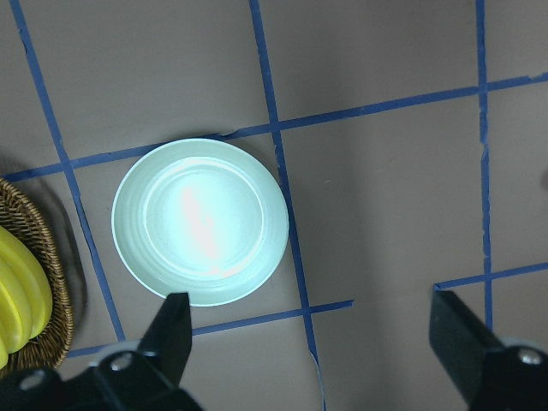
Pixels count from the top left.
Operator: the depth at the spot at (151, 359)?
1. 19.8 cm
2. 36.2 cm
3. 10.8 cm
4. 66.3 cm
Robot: 3
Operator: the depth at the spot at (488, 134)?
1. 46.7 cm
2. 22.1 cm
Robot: 1
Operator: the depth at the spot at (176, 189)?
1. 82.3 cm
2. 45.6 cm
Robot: 2
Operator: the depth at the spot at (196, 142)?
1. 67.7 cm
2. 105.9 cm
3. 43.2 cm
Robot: 3
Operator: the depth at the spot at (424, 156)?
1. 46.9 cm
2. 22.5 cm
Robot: 1
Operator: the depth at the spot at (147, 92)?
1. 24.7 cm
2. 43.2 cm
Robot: 2
